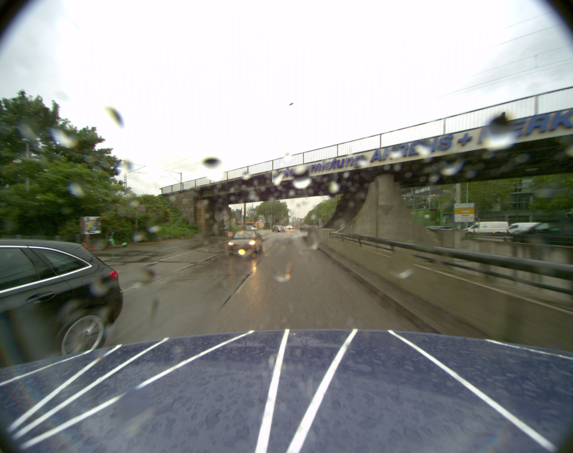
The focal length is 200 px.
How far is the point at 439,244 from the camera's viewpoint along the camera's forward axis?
13340 mm

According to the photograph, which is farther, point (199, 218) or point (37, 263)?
point (199, 218)

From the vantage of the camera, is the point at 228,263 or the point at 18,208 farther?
the point at 18,208

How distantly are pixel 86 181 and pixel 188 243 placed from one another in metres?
7.81

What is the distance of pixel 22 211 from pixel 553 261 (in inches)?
1065

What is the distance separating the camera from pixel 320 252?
11.8 m

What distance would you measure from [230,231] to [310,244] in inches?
861

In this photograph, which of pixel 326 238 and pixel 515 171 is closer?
pixel 326 238

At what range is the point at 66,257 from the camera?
245cm

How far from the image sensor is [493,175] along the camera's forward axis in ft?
52.3

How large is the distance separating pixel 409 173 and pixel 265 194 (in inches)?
611

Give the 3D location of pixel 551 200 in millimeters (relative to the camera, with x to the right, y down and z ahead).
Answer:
(48959, -5299, 37315)

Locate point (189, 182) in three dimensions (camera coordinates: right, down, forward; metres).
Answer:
(-12.82, -6.03, 26.36)

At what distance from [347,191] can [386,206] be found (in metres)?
8.33

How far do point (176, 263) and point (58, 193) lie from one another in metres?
10.7

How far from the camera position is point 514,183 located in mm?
40155

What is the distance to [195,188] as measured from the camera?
2523 centimetres

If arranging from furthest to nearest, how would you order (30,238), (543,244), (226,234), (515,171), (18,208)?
(226,234) > (515,171) > (30,238) > (18,208) > (543,244)

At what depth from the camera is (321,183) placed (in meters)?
18.5

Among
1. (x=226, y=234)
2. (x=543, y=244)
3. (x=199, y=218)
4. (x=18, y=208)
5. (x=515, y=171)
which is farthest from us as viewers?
(x=226, y=234)

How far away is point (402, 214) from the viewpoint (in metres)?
13.3

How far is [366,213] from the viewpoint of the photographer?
13.4 metres

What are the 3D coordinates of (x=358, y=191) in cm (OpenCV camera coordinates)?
(617, -328, 1765)
